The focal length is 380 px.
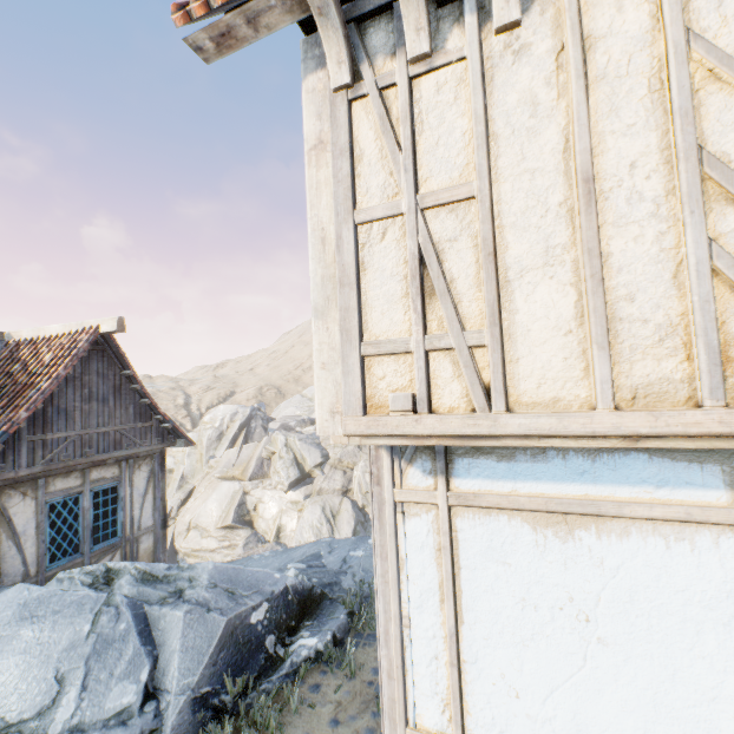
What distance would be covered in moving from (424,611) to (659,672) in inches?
58.2

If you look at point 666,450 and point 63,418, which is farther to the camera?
point 63,418

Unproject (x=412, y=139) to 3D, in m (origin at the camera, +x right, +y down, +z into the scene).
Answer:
(0.29, -1.47, 2.43)

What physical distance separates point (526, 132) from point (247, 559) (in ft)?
35.1

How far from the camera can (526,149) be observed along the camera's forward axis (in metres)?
2.19

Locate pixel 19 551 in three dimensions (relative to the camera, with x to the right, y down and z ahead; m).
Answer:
(-6.33, 3.36, 6.88)

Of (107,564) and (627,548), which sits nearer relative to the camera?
(627,548)

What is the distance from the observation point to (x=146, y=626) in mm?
5353

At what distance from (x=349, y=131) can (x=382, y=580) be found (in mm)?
3384

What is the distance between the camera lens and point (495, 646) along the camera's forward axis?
8.92 ft

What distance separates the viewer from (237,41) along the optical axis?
9.17 ft

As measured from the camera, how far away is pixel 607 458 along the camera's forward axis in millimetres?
2493

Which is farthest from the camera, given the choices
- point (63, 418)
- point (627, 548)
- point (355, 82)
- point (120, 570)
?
point (63, 418)

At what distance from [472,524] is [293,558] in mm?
7636

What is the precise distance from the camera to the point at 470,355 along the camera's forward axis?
2.24 meters

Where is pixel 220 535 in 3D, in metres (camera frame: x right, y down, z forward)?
(-11.27, 12.92, 29.03)

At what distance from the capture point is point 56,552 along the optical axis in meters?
7.46

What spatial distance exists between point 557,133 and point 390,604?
3.45 metres

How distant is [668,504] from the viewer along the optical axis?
7.69 feet

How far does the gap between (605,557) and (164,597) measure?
6167 mm

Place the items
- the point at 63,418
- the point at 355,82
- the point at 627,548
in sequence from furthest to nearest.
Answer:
the point at 63,418 → the point at 355,82 → the point at 627,548

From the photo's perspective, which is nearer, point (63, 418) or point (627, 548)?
point (627, 548)

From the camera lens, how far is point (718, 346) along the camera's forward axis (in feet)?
5.91
